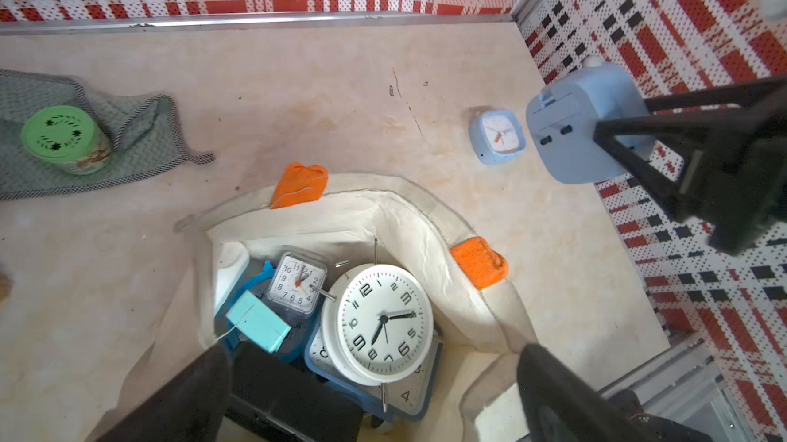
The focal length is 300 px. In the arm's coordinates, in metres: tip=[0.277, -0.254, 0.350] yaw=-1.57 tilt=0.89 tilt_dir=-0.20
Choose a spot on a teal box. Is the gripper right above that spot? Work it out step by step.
Teal box: pixel (257, 320)
Where the gripper would land: (317, 338)
Offset right in the image ≈ -0.063 m
Offset up in the image ≈ 0.017 m
Image right, in the arm's axes = (cos(yaw), sin(yaw)) = (cos(-1.57), sin(-1.57)) = (0.001, -1.000)
Image up, in the arm's axes = (-sin(yaw), cos(yaw)) = (1.000, 0.001)
Move = offset right × image right + offset up × image up = -0.063 × (0.001, -1.000) + 0.017 × (1.000, 0.001) = (0.017, 0.063) m
New position = tip + move = (0.277, -0.254) + (0.017, 0.063) = (0.294, -0.191) m
Distance to move = √(0.017² + 0.063²) = 0.065 m
Lined up (within 0.02 m)? 0.065 ≥ 0.02, so no
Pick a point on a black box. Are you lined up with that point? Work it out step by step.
Black box: pixel (293, 405)
Where the gripper would land: (317, 338)
Offset right in the image ≈ -0.020 m
Offset up in the image ≈ -0.052 m
Image right, in the arm's axes = (cos(yaw), sin(yaw)) = (cos(-1.57), sin(-1.57)) = (0.001, -1.000)
Image up, in the arm's axes = (-sin(yaw), cos(yaw)) = (1.000, 0.001)
Move = offset right × image right + offset up × image up = -0.020 × (0.001, -1.000) + (-0.052) × (1.000, 0.001) = (-0.052, 0.020) m
New position = tip + move = (0.277, -0.254) + (-0.052, 0.020) = (0.225, -0.234) m
Distance to move = √((-0.052)² + 0.020²) = 0.056 m
Lined up (within 0.02 m)? 0.056 ≥ 0.02, so no
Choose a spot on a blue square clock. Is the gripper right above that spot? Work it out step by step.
Blue square clock: pixel (408, 396)
Where the gripper would land: (317, 338)
Offset right in the image ≈ 0.102 m
Offset up in the image ≈ -0.055 m
Image right, in the arm's axes = (cos(yaw), sin(yaw)) = (cos(-1.57), sin(-1.57)) = (0.001, -1.000)
Image up, in the arm's axes = (-sin(yaw), cos(yaw)) = (1.000, 0.001)
Move = offset right × image right + offset up × image up = 0.102 × (0.001, -1.000) + (-0.055) × (1.000, 0.001) = (-0.055, -0.102) m
New position = tip + move = (0.277, -0.254) + (-0.055, -0.102) = (0.222, -0.356) m
Distance to move = √((-0.055)² + (-0.102)²) = 0.116 m
Lined up (within 0.02 m)? 0.116 ≥ 0.02, so no
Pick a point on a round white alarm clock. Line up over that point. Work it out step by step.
Round white alarm clock: pixel (382, 322)
Where the gripper would land: (317, 338)
Offset right in the image ≈ 0.061 m
Offset up in the image ≈ 0.014 m
Image right, in the arm's axes = (cos(yaw), sin(yaw)) = (cos(-1.57), sin(-1.57)) = (0.001, -1.000)
Image up, in the arm's axes = (-sin(yaw), cos(yaw)) = (1.000, 0.001)
Move = offset right × image right + offset up × image up = 0.061 × (0.001, -1.000) + 0.014 × (1.000, 0.001) = (0.014, -0.061) m
New position = tip + move = (0.277, -0.254) + (0.014, -0.061) = (0.291, -0.315) m
Distance to move = √(0.014² + (-0.061)²) = 0.063 m
Lined up to begin with (within 0.02 m)? 0.063 ≥ 0.02, so no
